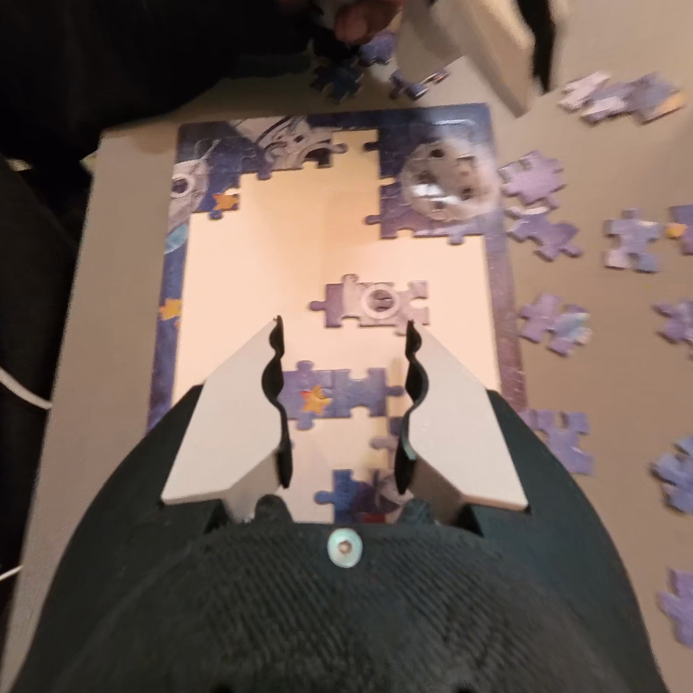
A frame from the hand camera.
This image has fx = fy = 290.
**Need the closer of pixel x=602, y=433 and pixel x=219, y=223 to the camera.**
pixel x=602, y=433

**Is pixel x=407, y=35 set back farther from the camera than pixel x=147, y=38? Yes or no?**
no

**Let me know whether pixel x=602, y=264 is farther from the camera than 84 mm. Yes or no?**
yes

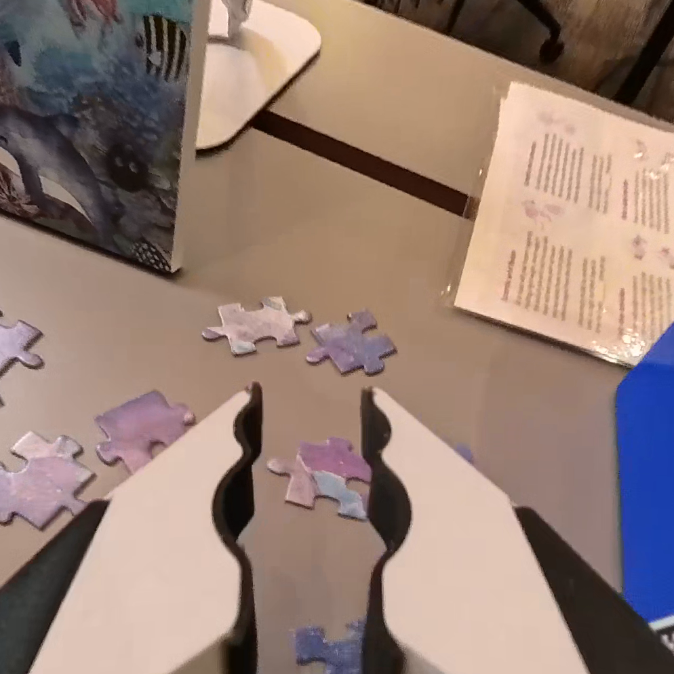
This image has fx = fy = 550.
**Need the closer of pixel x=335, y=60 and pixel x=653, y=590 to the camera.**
pixel x=653, y=590

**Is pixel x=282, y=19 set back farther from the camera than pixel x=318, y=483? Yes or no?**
yes

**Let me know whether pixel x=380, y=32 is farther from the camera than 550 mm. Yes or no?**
no

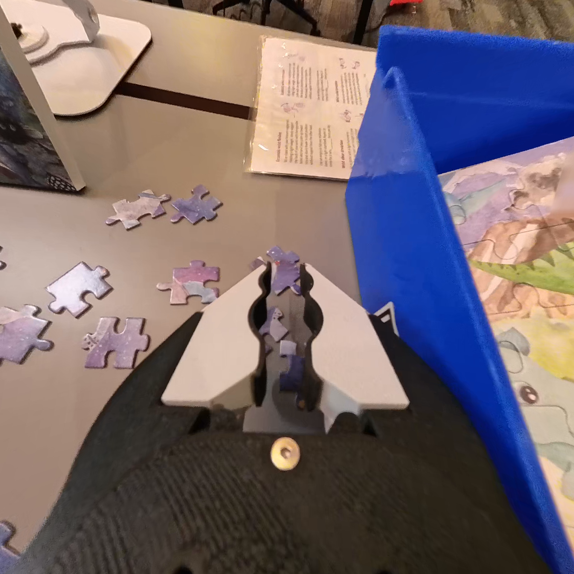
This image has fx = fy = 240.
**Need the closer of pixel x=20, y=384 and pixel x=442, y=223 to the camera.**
pixel x=442, y=223

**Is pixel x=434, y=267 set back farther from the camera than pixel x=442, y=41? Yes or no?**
no

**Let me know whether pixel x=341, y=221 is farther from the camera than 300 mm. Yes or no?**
no

